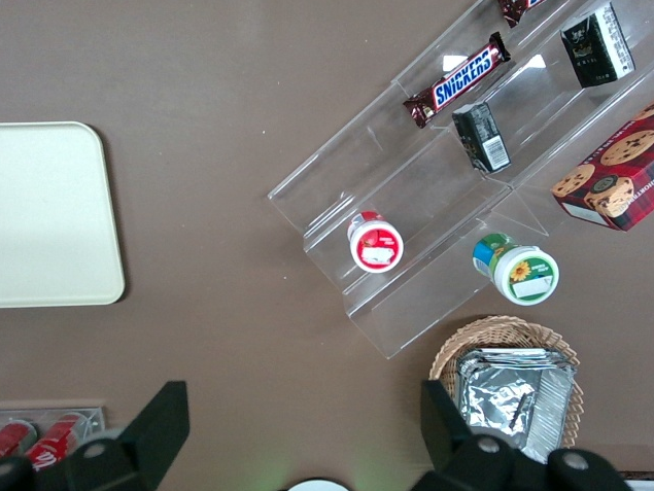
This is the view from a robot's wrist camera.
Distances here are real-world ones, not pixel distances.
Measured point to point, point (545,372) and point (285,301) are thirty-nine centimetres apart.
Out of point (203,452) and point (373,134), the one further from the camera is point (203,452).
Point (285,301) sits sixty-two centimetres from the camera.
